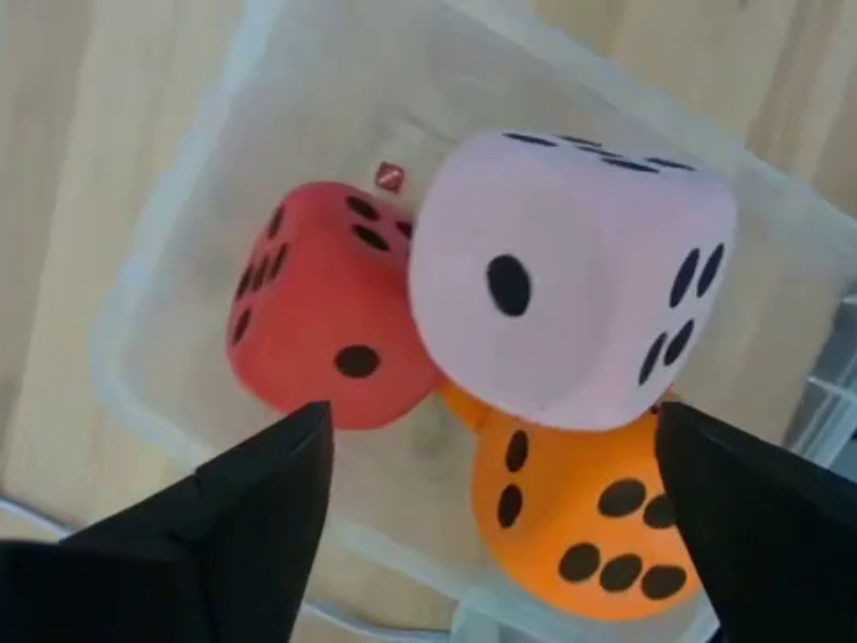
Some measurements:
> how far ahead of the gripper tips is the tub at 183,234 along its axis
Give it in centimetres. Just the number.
22.7
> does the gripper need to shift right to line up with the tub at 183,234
No
